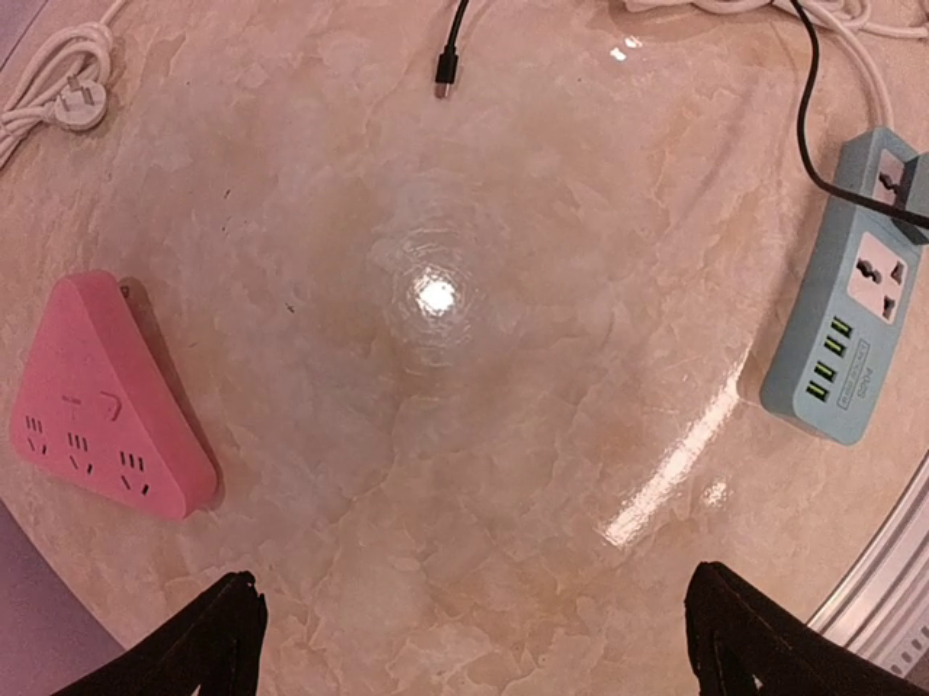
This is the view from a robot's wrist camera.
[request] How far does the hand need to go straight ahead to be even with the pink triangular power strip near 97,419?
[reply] 11.0 cm
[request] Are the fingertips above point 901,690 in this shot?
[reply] yes
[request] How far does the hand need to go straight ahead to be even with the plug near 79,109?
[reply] 20.2 cm
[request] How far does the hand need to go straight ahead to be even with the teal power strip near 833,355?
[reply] 10.2 cm
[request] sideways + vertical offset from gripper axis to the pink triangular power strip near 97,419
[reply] 18.4 cm to the left, 3.7 cm down
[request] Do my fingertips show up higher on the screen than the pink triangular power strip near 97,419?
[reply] no
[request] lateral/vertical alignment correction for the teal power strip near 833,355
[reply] 16.1 cm to the right, 0.2 cm up
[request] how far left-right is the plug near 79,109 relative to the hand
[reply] 23.3 cm to the left
